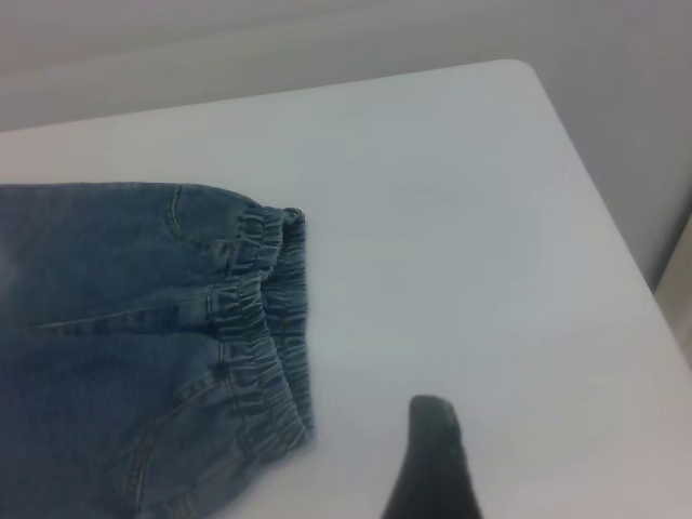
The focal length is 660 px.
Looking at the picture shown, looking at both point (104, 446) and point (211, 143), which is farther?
point (211, 143)

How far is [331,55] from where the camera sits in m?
0.753

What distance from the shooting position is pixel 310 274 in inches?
21.93

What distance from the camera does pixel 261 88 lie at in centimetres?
77.9

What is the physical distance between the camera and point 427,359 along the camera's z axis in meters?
0.491

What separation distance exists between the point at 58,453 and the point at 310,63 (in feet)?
1.641

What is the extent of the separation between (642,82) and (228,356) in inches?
23.91

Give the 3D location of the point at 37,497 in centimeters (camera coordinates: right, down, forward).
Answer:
(-19.5, 15.0, 42.7)

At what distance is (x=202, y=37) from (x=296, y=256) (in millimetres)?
314

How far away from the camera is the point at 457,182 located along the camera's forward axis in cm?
61.3

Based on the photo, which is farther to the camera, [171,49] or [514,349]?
[171,49]

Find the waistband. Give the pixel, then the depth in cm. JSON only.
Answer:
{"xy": [265, 324], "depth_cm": 51.4}

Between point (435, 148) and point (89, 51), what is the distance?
1.302 feet

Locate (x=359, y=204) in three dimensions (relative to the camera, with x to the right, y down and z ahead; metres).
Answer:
(0.018, -0.056, 0.606)

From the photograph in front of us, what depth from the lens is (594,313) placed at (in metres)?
0.503

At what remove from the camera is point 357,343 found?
50.7 cm

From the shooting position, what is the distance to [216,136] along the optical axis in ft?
2.282
